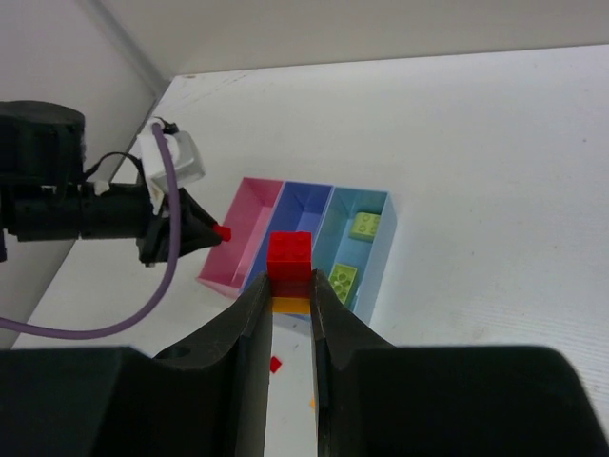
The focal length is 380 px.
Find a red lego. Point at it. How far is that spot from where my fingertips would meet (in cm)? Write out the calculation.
Where the fingertips would meet: at (293, 279), depth ~ 14.9 cm
Red lego: at (288, 259), depth ~ 13.4 cm
Forward = object depth - fingertip depth = 13.4 - 14.9 = -1.5 cm
Right of the fingertips ~ -0.1 cm
Down from the fingertips ~ -0.9 cm
Total distance = sqrt(forward**2 + right**2 + down**2) = sqrt((-1.5)**2 + (-0.1)**2 + (-0.9)**2) = 1.8 cm
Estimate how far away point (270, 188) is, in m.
0.551
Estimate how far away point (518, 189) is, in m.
0.468
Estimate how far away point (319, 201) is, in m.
0.533
